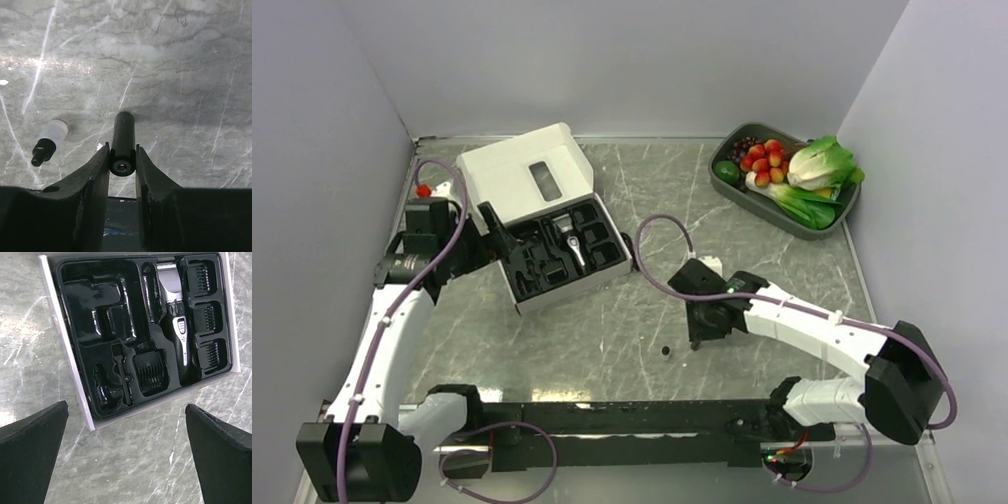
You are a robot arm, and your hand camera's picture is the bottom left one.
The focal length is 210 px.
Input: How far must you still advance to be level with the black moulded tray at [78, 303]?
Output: approximately 181 millimeters
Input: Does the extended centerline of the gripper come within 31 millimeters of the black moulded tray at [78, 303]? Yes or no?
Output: no
